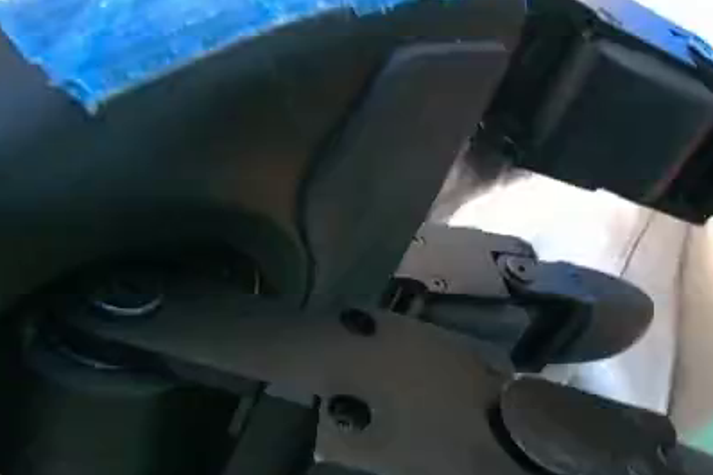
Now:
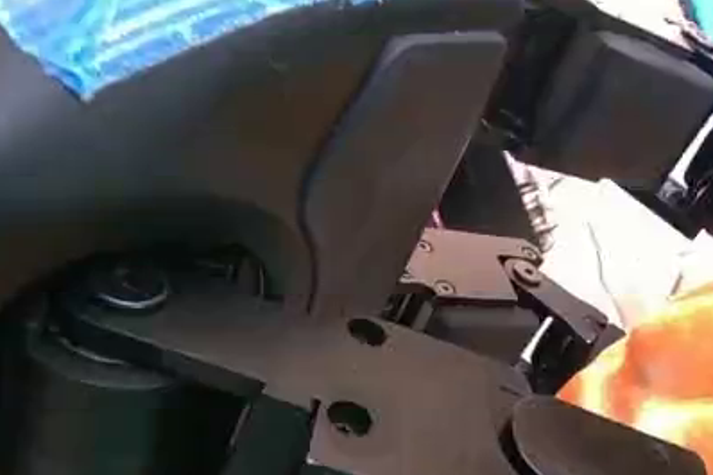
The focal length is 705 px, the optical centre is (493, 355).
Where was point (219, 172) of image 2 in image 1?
on the gripper
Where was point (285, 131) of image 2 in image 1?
on the gripper
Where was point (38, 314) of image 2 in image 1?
on the gripper
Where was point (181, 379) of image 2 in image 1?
on the gripper
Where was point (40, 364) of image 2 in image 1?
on the gripper
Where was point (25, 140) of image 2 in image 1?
on the gripper
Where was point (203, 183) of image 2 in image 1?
on the gripper
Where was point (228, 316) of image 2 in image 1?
on the gripper
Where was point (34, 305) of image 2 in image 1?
on the gripper
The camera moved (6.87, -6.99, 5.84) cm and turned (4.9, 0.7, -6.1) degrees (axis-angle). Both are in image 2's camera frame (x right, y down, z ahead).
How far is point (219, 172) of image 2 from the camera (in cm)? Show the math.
In image 1: it moves with the camera, so can't triangulate
Depth by eye: about 6.0 cm
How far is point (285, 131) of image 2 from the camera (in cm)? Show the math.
In image 1: it moves with the camera, so can't triangulate
Depth by eye: about 6.1 cm
